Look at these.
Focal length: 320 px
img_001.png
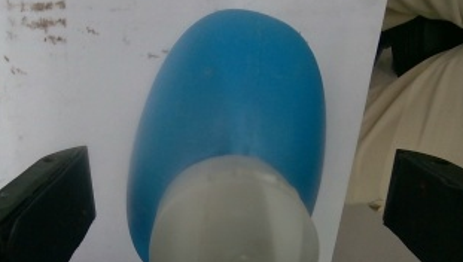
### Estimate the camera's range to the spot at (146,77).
0.218 meters

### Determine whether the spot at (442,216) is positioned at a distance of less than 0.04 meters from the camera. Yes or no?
no

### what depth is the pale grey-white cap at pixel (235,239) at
0.055 meters

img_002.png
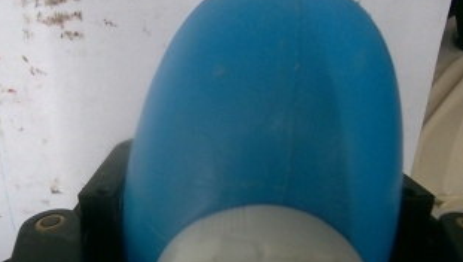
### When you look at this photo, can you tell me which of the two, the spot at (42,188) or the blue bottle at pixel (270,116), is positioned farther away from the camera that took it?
the spot at (42,188)

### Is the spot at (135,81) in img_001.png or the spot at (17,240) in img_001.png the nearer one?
the spot at (17,240) in img_001.png

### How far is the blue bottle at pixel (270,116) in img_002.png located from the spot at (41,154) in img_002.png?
0.195 meters

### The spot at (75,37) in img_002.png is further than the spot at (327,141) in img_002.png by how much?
0.118 meters

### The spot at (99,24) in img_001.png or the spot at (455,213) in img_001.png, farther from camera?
the spot at (99,24) in img_001.png

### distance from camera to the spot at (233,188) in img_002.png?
0.067 meters

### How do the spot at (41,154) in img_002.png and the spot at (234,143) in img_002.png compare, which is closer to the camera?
the spot at (234,143) in img_002.png

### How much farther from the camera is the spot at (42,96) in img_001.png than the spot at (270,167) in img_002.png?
0.140 meters

